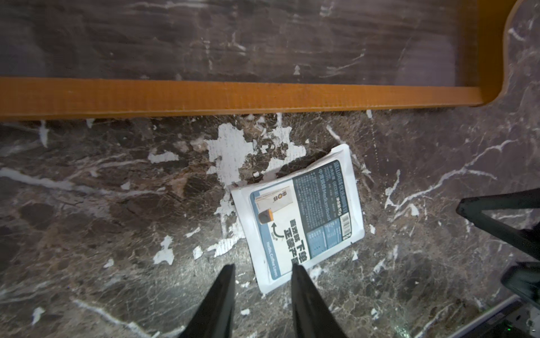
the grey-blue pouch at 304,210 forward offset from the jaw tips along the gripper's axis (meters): 0.08
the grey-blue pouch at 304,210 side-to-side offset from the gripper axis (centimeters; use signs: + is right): 4
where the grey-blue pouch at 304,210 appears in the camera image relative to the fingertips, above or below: above
